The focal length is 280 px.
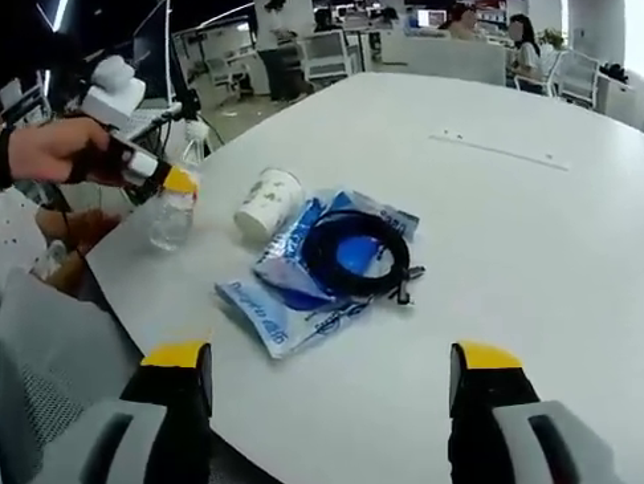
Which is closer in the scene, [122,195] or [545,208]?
[545,208]

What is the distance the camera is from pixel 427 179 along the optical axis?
398 millimetres

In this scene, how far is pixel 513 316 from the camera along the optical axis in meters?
0.219

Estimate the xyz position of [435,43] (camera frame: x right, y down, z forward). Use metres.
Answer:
(0.480, -0.824, 0.885)

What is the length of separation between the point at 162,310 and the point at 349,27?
3557 mm

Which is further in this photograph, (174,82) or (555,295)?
(174,82)

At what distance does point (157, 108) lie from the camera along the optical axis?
50.0 centimetres

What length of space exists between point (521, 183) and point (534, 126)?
31.4 cm

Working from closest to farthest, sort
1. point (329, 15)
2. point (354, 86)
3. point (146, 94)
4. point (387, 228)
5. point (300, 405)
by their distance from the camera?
point (300, 405) < point (387, 228) < point (146, 94) < point (354, 86) < point (329, 15)

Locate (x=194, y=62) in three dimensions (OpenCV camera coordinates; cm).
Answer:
(-223.6, -305.5, 375.3)

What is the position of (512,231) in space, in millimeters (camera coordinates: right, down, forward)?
(239, -9, 294)

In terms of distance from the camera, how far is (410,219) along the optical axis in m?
0.306

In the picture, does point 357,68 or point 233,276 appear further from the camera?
point 357,68

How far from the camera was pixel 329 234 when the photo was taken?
0.307m

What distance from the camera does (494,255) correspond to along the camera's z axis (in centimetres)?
27.5

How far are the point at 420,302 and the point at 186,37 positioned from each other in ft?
17.503

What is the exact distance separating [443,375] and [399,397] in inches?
1.59

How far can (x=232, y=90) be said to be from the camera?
4.014 metres

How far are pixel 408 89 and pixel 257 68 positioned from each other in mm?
3843

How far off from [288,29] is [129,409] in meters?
4.415

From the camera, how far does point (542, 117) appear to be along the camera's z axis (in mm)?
539

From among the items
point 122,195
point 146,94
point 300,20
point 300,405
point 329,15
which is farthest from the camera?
point 300,20

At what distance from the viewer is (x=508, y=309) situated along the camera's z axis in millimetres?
226
